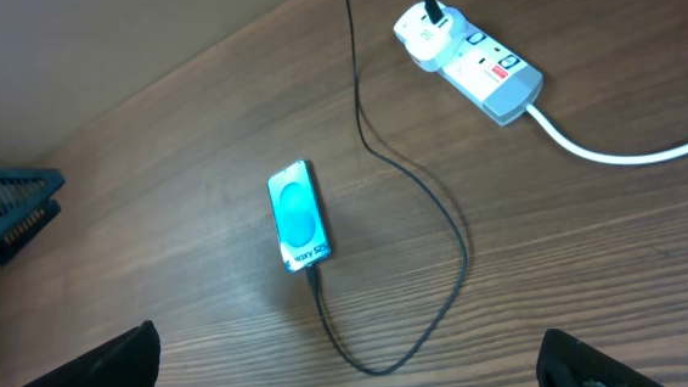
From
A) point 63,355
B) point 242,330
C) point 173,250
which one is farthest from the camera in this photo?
point 63,355

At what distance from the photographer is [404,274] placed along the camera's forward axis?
0.442 m

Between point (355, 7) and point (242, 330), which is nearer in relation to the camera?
point (242, 330)

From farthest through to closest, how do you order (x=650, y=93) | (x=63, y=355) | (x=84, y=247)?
1. (x=84, y=247)
2. (x=63, y=355)
3. (x=650, y=93)

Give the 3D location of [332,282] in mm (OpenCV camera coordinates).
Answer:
(-14, 109, 481)

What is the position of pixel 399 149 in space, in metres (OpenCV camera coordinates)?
(0.069, -0.055, 0.494)

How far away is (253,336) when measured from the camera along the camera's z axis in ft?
1.677

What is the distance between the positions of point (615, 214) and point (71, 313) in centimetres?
84.8

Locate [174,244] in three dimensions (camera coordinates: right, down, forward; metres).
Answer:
(-0.273, 0.081, 0.635)

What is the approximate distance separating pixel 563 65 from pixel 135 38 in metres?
0.692

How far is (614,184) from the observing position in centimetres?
37.2

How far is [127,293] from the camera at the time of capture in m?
0.653

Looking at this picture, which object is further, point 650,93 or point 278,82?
point 278,82

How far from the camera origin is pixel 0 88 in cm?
76.6

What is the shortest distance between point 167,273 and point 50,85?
47.6 centimetres

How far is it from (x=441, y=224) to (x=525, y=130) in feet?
0.447

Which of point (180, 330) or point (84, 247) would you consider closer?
point (180, 330)

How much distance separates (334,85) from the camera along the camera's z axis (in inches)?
22.65

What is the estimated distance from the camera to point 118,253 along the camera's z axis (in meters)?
0.697

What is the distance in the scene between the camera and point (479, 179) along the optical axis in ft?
1.429

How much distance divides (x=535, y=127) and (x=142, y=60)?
0.705m

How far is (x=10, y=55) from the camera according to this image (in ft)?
2.312

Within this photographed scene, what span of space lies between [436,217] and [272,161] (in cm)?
26.5
